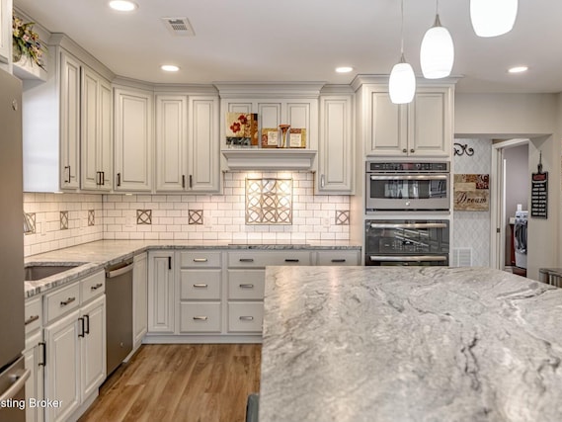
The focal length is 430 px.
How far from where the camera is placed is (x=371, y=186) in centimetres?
402

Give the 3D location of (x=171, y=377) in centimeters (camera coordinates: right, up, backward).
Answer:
(-84, -127, -329)

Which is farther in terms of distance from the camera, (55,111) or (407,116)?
(407,116)

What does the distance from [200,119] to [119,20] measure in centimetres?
157

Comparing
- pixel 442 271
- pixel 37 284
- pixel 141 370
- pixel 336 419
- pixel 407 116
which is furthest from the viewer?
pixel 407 116

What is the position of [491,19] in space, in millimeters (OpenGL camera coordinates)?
(667, 608, -1398)

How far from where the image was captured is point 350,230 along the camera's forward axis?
4.55 m

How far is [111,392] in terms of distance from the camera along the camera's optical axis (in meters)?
2.98

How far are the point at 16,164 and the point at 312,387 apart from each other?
1.41 metres

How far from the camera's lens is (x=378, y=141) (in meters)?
4.00

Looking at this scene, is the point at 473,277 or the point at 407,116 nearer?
the point at 473,277

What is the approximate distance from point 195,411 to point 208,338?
1347 millimetres

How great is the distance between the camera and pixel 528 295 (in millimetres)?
1896

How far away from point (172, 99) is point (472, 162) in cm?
447

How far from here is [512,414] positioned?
815 millimetres

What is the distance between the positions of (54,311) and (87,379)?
0.67m

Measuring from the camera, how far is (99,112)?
363 cm

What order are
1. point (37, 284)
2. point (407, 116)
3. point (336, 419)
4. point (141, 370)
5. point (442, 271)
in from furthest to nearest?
point (407, 116) > point (141, 370) > point (442, 271) > point (37, 284) > point (336, 419)

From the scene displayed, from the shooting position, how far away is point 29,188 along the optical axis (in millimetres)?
2882

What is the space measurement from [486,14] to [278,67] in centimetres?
251

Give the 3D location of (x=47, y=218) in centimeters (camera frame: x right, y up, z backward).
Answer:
(-182, -6, -333)

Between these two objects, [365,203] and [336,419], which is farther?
[365,203]

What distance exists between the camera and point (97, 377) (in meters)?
2.81
